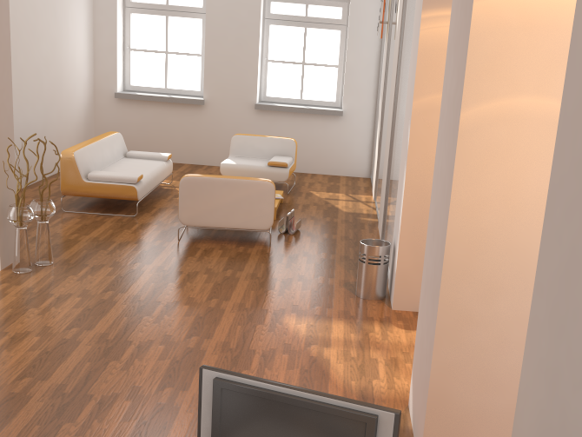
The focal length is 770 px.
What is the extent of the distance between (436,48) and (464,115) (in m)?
2.37

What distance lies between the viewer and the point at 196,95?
12.2 m

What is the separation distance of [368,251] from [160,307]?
1666 mm

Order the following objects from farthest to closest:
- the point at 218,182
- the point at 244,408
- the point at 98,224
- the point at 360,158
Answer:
the point at 360,158
the point at 98,224
the point at 218,182
the point at 244,408

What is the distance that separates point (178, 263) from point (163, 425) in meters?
2.96

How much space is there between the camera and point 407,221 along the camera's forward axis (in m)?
5.80

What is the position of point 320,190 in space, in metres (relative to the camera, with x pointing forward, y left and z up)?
(10.69, -0.41, 0.38)

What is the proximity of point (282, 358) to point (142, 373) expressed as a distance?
886mm

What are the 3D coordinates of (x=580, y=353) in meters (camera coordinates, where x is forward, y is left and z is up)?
(1.48, -0.57, -0.27)

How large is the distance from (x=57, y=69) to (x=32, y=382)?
690cm

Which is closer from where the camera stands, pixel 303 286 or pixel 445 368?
pixel 445 368

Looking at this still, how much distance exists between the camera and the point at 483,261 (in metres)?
3.43

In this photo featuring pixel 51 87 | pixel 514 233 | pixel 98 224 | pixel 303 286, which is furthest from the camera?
pixel 51 87

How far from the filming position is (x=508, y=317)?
3.48 metres

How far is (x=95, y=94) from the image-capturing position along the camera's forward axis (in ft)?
39.5

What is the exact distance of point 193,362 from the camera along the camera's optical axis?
479cm

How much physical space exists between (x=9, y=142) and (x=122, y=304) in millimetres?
1728

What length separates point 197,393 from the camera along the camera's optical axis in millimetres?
4373

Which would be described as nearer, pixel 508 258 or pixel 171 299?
pixel 508 258

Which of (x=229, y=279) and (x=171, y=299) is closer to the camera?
(x=171, y=299)

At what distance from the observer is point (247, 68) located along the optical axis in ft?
38.6

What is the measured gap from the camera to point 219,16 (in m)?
11.6

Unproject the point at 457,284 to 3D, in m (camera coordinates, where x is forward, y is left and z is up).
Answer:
(3.46, -0.76, -0.30)
